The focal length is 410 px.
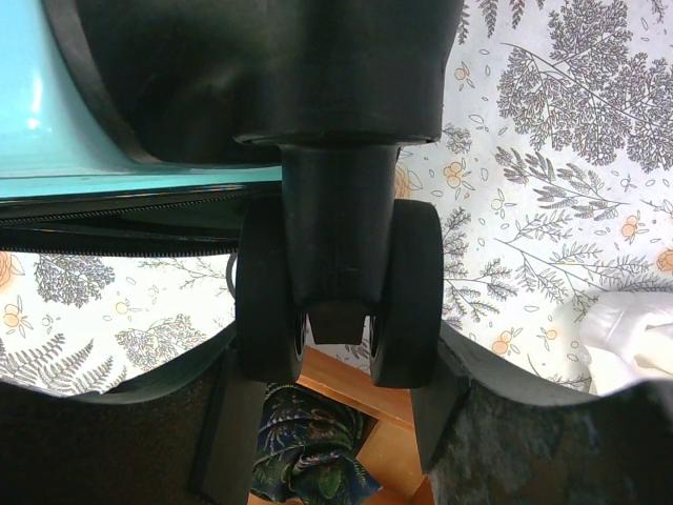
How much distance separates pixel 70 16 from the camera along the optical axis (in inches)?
2.40

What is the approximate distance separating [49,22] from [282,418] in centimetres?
25.1

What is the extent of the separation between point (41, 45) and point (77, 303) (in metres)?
0.29

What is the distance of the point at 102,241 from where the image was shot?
0.17 meters

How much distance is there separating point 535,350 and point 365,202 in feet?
0.98

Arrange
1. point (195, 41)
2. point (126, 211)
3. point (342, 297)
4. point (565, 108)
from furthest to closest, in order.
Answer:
point (565, 108), point (126, 211), point (342, 297), point (195, 41)

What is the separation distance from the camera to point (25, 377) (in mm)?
311

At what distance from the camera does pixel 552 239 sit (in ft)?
1.01

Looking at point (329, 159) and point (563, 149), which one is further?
point (563, 149)

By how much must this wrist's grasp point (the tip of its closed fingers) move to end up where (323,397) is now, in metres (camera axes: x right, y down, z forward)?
(-0.011, 0.078, 0.134)

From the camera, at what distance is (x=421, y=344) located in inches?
3.94

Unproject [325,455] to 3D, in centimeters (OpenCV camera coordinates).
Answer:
(-0.9, 12.3, 25.4)

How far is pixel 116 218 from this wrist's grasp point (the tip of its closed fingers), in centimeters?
9.8

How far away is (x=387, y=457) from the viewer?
1.112 feet

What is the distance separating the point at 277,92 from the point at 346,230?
0.03 metres

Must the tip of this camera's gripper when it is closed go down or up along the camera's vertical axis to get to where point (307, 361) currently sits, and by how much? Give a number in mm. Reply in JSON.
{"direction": "down", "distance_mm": 55}

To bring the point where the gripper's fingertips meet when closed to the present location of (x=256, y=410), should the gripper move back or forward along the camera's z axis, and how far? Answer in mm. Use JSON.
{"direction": "back", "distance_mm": 35}

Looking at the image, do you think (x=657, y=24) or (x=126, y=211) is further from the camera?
(x=657, y=24)

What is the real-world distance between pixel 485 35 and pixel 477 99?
4.1 cm

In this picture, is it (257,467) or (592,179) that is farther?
(592,179)

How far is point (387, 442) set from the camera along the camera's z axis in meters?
0.34

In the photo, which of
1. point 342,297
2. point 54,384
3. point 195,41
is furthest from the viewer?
point 54,384

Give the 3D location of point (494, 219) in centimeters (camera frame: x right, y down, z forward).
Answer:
(11.4, -2.8, 30.3)

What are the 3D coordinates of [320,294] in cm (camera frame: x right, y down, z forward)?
(-0.5, 0.8, 9.3)

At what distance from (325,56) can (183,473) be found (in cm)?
7.3

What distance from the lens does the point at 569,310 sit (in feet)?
1.06

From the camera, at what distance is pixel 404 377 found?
0.10m
